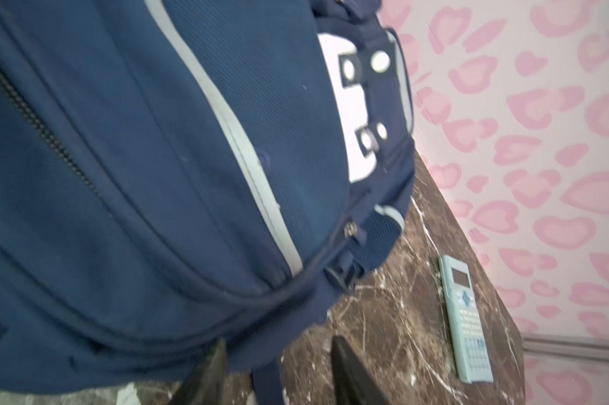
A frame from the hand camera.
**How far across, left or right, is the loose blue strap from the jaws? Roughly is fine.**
9mm left

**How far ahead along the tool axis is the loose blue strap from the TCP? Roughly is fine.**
37mm

